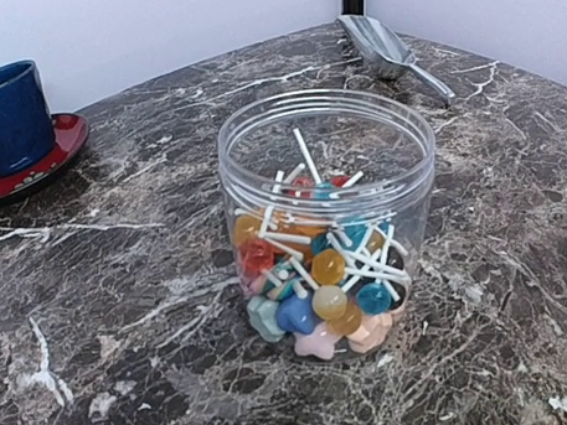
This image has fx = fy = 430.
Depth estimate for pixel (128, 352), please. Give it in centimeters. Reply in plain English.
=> The distance between the lens and pixel (128, 352) is 19.8 cm.
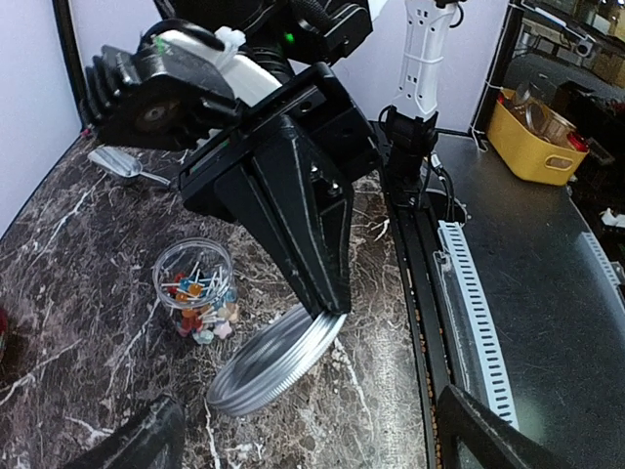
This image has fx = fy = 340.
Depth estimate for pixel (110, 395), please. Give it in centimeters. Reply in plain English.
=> The distance between the lens and pixel (110, 395) is 31.3 cm.
